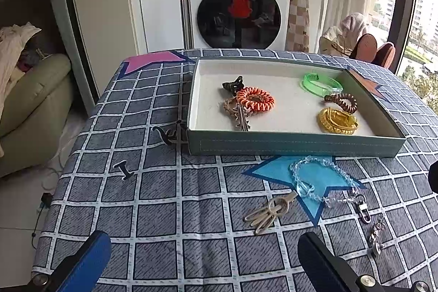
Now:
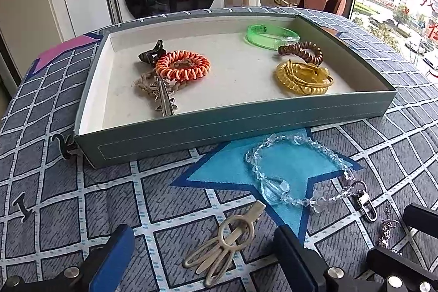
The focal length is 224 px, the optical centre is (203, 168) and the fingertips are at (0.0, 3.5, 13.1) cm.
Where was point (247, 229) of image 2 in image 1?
[284, 206]
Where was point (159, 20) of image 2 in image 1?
[236, 56]
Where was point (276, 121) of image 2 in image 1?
[313, 147]
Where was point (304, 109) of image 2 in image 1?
[333, 142]
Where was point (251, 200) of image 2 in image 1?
[289, 191]
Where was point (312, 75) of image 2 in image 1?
[345, 120]
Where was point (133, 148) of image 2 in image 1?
[220, 147]
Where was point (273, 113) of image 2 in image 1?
[311, 141]
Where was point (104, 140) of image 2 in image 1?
[203, 137]
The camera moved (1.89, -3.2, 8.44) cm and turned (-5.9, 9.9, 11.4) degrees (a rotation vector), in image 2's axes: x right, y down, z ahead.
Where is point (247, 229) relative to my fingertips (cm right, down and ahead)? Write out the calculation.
Match in image 1: (284, 206)
Lens distortion: small
Corrected for the turn = (284, 206) rotated by (5.9, -9.9, -11.4) degrees = (245, 169)
Disparity in y = 169 - 229 = -60 px
Pixels from centre = 169 - 168 = 1 px
Depth = (focal length * move down - pixels from centre * move ahead) / disparity = (224 * (-3.2) - 1 * 8.44) / (-60) = (-716.8 - 8.44) / (-60) = -725.24 / (-60) = 12.1 cm
Right of the camera: about 2.5 cm
Down from the camera: about 3.4 cm
From the fingertips = (right, down, depth) - fingertips = (2.5, 3.4, 12.1) - (0.0, 3.5, 13.1) = (2.5, -0.1, -1.0) cm
Between the fingers? maybe
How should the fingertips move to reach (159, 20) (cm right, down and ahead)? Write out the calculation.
Match in image 1: (236, 56)
Lens distortion: too large to triangulate
Estimated depth: about 25.0 cm
Right of the camera: about -6.0 cm
Down from the camera: about -19.9 cm
From the fingertips = (right, down, depth) - fingertips = (-6.0, -19.9, 25.0) - (0.0, 3.5, 13.1) = (-6.0, -23.4, 11.9) cm
Between the fingers? no
